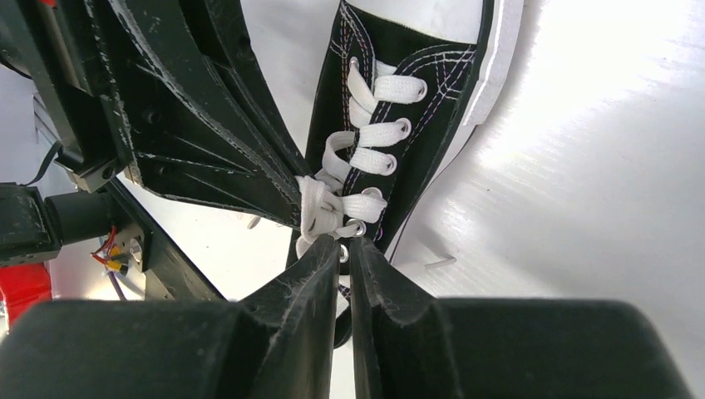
the shoe seen at 419,54 side-to-side offset: right: 2.9 cm
